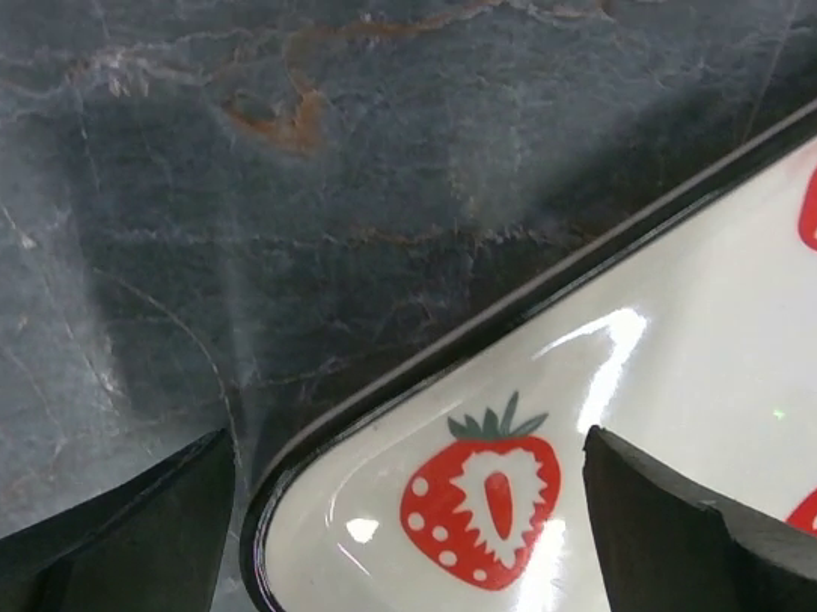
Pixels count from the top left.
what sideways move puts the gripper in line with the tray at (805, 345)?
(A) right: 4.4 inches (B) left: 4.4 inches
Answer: A
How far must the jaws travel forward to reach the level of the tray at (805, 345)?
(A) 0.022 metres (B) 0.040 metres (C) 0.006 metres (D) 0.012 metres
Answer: B
